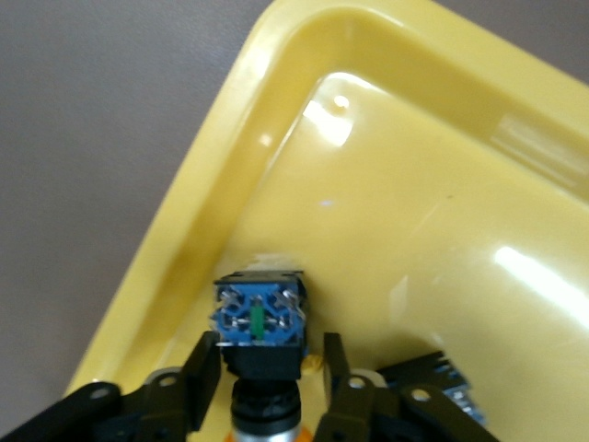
Is moving up or moving down in the wrist cam view what aims the gripper at the upturned button located at <259, 322>?
up
How far should you strafe to line up with the upturned button located at <259, 322>? (Unit: cm)
left by 0.3 centimetres
